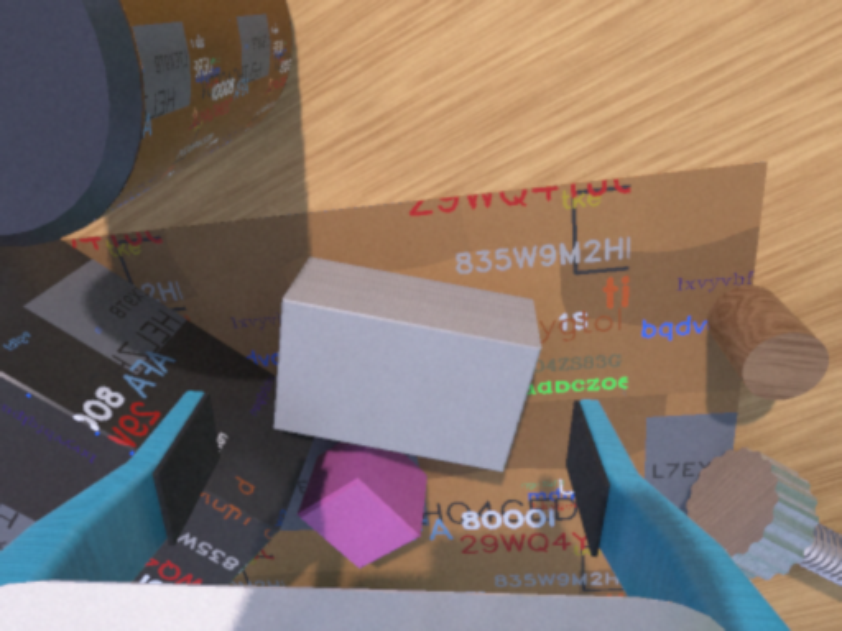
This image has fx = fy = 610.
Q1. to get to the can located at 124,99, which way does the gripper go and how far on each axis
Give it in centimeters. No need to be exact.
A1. left: 5cm, then up: 7cm, then forward: 0cm

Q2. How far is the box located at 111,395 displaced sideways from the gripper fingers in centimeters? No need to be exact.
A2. left: 10cm

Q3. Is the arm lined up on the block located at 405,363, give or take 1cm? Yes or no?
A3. no

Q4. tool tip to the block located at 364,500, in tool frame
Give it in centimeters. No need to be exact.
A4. left: 2cm, then down: 9cm, then forward: 8cm

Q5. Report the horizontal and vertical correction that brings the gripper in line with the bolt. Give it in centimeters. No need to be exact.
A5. right: 13cm, then down: 8cm

